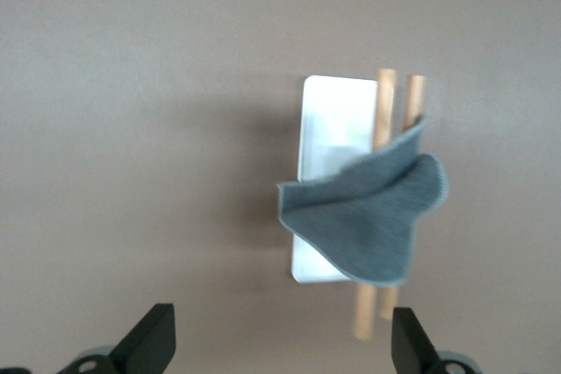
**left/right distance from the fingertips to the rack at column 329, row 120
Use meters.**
0.034 right

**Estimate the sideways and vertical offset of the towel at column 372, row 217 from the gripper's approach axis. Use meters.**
0.065 right and 0.023 up

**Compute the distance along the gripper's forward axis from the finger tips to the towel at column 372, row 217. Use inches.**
6.0

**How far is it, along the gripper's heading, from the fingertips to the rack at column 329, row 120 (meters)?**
0.262

